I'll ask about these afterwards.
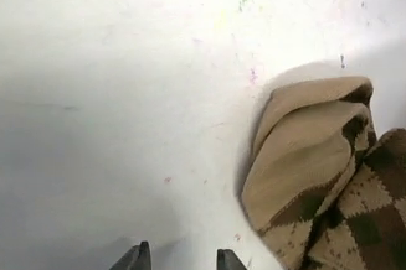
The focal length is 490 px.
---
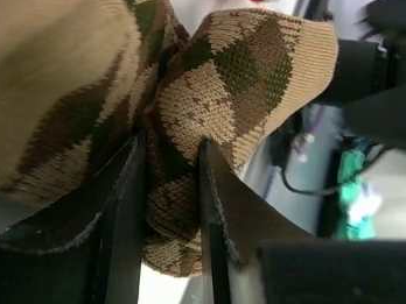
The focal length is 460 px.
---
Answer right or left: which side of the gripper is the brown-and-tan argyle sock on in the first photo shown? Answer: right
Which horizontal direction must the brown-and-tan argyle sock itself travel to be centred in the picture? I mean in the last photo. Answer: right
